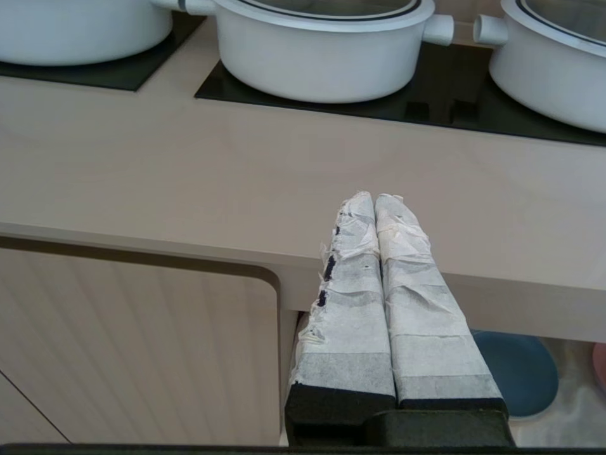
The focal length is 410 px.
Point <444, 155> nearer to the lens than point <511, 206>?
no
Now find how far point <511, 206> is from point <561, 429>.
502 millimetres
Give me the range from the camera to point <349, 152>.
503 millimetres
What depth would a depth sensor at the camera report for point <93, 218>?
403 millimetres
How far do you reckon point <93, 218> is from point <402, 42>?
434 millimetres
